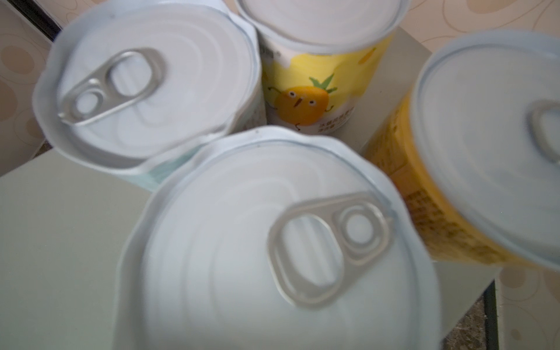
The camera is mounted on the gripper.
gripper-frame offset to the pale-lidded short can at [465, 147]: Right 6 cm, up 7 cm and back 1 cm.
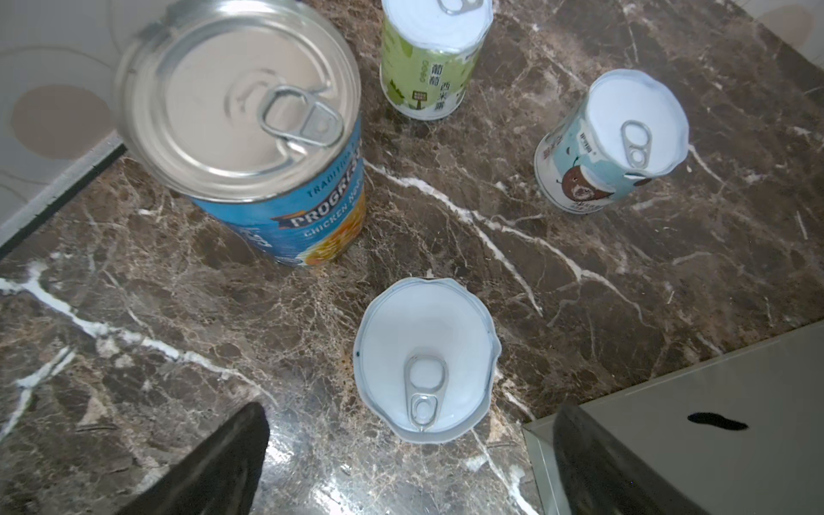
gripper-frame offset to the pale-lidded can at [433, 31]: Right 2 cm, up 13 cm and forward 17 cm.
